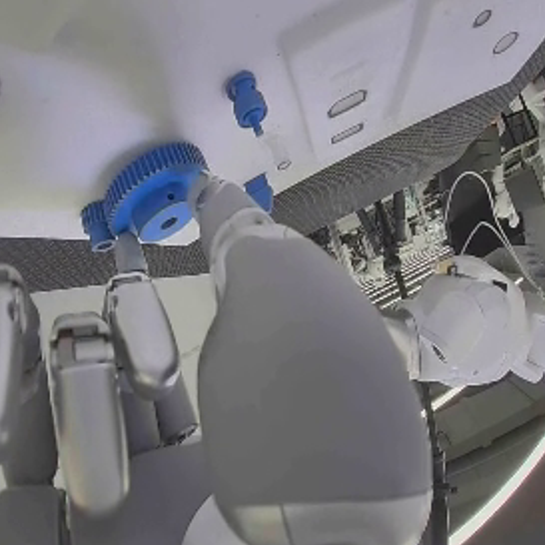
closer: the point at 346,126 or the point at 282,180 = point at 346,126
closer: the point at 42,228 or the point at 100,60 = point at 100,60
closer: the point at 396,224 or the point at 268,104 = point at 268,104
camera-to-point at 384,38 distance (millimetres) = 107
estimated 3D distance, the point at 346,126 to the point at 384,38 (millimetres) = 67
